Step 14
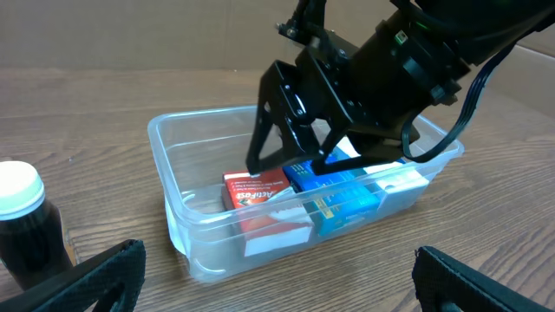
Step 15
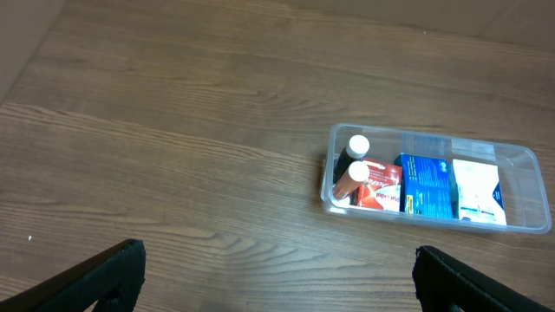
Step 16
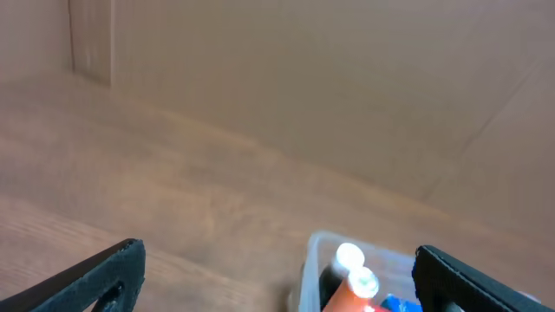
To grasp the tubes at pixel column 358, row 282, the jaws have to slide right.
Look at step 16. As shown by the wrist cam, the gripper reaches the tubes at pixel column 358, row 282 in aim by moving down.
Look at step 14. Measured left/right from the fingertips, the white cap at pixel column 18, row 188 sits 14.1 centimeters left.
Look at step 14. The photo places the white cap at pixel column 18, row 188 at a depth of 15.2 centimeters.
